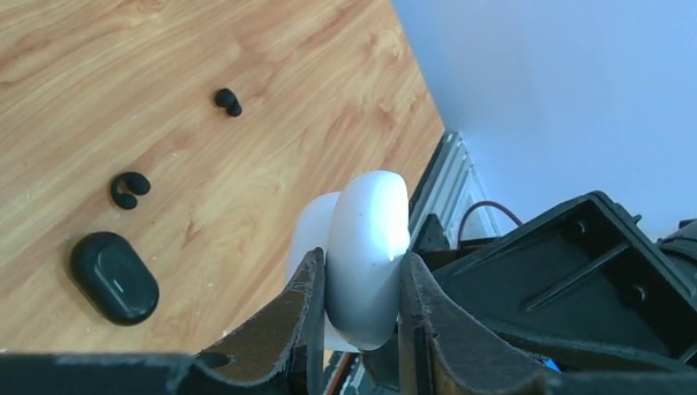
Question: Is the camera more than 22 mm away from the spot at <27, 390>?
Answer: yes

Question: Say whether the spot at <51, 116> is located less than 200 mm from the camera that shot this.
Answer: no

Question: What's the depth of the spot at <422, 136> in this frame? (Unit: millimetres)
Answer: 768

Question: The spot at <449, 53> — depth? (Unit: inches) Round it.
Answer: 31

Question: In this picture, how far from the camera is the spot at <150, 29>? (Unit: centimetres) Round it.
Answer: 39

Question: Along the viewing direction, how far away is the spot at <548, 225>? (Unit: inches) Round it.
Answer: 7

